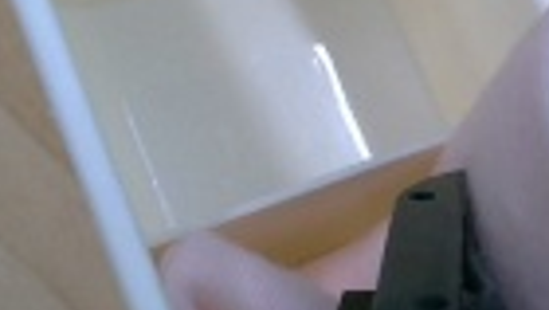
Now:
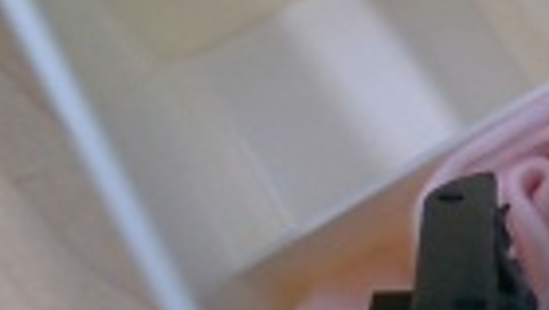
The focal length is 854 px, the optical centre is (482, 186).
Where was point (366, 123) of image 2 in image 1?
[266, 121]
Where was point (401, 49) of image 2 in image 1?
[316, 52]
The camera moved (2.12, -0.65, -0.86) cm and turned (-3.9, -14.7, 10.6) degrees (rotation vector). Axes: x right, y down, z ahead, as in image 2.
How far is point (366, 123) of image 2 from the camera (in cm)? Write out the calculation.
Match in image 1: (266, 121)
Lens distortion: small
Corrected for the turn = (266, 121) rotated by (3.9, 14.7, -10.6) degrees = (475, 85)
Disparity in x = 475 - 366 = 109 px
Pixels from centre = 475 - 482 = -7 px
Depth = (focal length * move right - pixels from centre * move ahead) / disparity = (854 * 2.12 - (-7) * (-0.86)) / 109 = (1810.48 - 6.02) / 109 = 1804.46 / 109 = 16.6 cm
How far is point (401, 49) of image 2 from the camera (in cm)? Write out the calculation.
Match in image 1: (316, 52)
Lens distortion: small
Corrected for the turn = (316, 52) rotated by (3.9, 14.7, -10.6) degrees = (508, 8)
Disparity in x = 508 - 401 = 107 px
Pixels from centre = 508 - 482 = 26 px
Depth = (focal length * move right - pixels from centre * move ahead) / disparity = (854 * 2.12 - 26 * (-0.86)) / 107 = (1810.48 - (-22.36)) / 107 = 1832.84 / 107 = 17.1 cm
